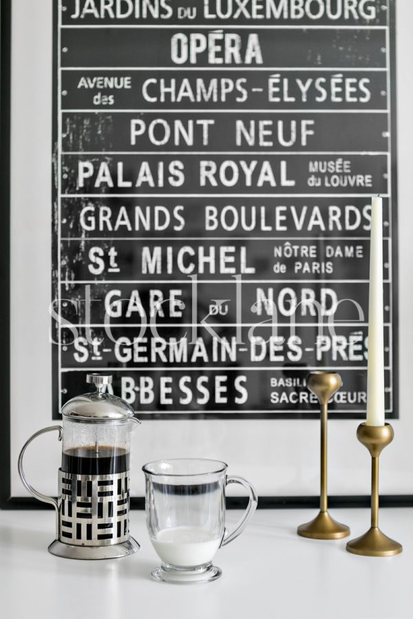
Prompt: Could you work out the distance between the french press at [91, 475] and the metal lid at [98, 402], in cm?
Response: 7.7 centimetres

Prompt: Please tell me how long the white taper candle is. (in cm)
Response: 23.9 centimetres

Prompt: will need to grip the french press, how wide is it
(in cm)
Response: 11.5 centimetres

Prompt: How far from the camera would you say the glass mug is, in cm?
Response: 94.2 centimetres

Prompt: Which thing is bigger actually, the mug foot or the french press?
Response: The french press

Prompt: How far should the jaws open to grab the glass mug, in cm?
Response: 11.9 centimetres

Prompt: What's the overall length of the metal lid, in cm?
Response: 7.2 centimetres

